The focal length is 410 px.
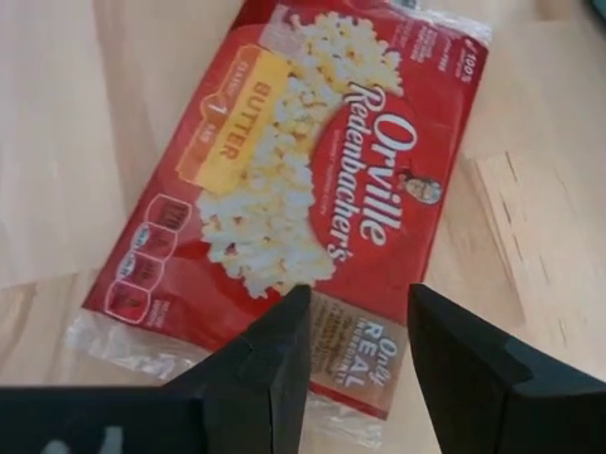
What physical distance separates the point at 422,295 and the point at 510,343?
0.090 feet

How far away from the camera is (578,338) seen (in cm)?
15.5

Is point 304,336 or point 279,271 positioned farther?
point 279,271

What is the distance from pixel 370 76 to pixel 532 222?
0.297 ft

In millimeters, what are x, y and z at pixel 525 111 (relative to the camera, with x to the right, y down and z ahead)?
(103, -53, 183)

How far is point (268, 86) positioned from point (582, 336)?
0.16 m

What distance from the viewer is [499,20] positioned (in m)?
0.20

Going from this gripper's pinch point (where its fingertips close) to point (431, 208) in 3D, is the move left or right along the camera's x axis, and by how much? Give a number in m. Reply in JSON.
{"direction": "right", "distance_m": 0.030}

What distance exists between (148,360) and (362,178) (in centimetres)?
9.3

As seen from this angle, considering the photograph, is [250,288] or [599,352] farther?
[599,352]

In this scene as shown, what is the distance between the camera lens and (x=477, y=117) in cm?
17.8

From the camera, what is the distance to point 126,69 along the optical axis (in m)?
0.16

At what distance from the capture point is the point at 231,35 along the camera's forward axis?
159 mm

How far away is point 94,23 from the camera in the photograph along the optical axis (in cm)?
16.6

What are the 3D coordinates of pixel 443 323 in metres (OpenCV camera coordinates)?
(0.028, 0.019, 0.080)

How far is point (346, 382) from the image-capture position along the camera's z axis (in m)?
0.13

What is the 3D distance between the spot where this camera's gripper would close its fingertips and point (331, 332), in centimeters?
2.6

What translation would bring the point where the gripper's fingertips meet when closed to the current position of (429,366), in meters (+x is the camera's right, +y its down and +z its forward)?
(0.011, 0.011, -0.022)

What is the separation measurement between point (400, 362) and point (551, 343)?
6.8 centimetres

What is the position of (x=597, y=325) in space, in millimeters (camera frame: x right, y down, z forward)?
(119, 40, 157)

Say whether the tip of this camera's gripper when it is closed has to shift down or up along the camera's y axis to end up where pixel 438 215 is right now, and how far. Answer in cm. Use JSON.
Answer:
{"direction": "up", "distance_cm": 2.3}

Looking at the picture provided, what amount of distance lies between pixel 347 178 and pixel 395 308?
4.7cm

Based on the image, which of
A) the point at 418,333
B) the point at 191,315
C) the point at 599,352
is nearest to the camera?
the point at 418,333

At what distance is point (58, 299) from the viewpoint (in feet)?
0.44

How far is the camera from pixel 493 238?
16.2 centimetres

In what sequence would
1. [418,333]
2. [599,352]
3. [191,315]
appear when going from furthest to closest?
[599,352]
[191,315]
[418,333]

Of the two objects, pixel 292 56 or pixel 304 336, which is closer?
pixel 304 336
